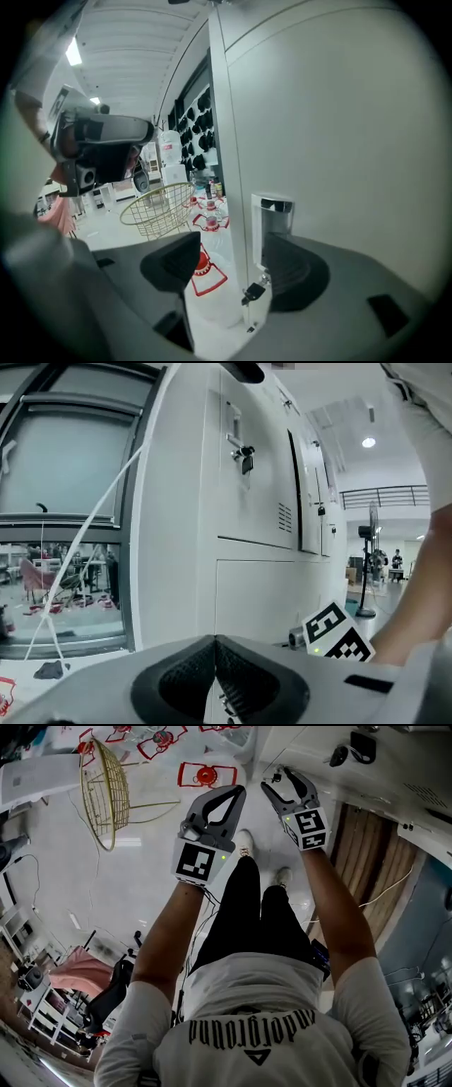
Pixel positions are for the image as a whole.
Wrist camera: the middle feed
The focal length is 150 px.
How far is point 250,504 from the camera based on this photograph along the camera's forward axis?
256mm

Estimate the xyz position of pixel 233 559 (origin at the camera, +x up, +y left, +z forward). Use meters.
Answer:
(-0.024, -0.010, 0.219)

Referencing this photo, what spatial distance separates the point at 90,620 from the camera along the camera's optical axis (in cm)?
58.5

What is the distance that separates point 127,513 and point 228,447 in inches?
27.31

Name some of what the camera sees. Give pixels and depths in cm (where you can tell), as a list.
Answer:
- dark-framed window (47, 510)
- key (242, 457): 23.9 cm

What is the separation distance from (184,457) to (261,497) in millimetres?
155

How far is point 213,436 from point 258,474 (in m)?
0.114

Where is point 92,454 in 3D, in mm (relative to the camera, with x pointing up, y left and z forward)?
(552, 747, 612)

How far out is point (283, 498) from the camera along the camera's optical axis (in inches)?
13.88

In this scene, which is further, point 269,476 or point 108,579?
point 108,579

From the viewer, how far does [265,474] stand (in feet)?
0.992

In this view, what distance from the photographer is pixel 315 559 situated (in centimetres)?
52.5

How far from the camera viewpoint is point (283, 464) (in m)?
0.373

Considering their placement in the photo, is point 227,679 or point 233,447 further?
point 233,447

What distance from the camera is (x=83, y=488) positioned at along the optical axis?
57.7 cm

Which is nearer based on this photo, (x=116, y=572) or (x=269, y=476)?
(x=269, y=476)

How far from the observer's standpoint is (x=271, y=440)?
34.2cm

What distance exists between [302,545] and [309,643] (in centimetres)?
29.8
